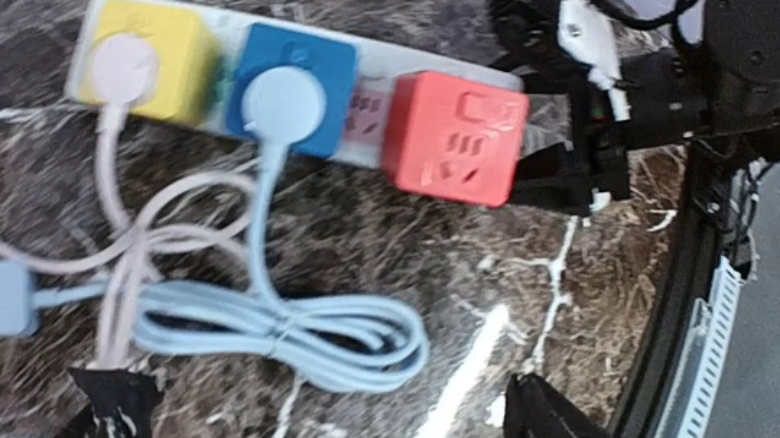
Of the white round plug located at [122, 64] and the red cube located at [457, 138], the object farther from the gripper's fingertips is the white round plug.
Relative to the gripper's fingertips, the more distant of the yellow cube located at [155, 58] and the light blue round plug located at [285, 104] is the yellow cube.
